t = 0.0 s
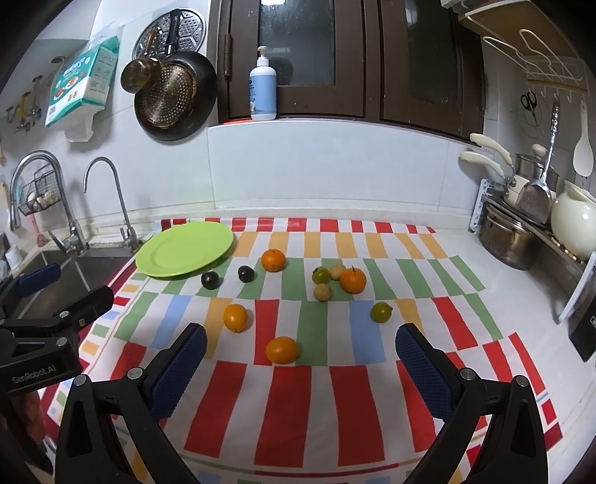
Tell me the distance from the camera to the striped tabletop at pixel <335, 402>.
Around 199 millimetres.
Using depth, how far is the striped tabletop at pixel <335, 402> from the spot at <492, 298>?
Around 339 millimetres.
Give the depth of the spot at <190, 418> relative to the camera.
Around 172 millimetres.
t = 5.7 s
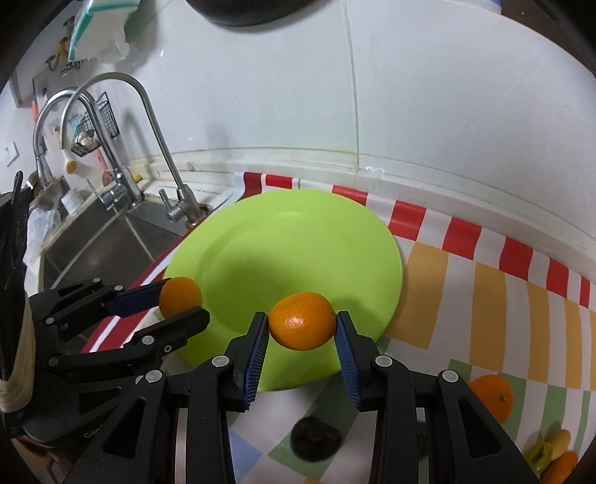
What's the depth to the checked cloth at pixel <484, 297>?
Around 156 millimetres.
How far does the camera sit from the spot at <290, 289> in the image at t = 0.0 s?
Around 354 millimetres.
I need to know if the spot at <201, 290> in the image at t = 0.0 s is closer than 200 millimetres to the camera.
No.
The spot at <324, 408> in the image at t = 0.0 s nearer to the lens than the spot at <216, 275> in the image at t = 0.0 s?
Yes.
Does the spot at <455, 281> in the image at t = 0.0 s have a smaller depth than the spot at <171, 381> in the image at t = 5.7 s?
No.
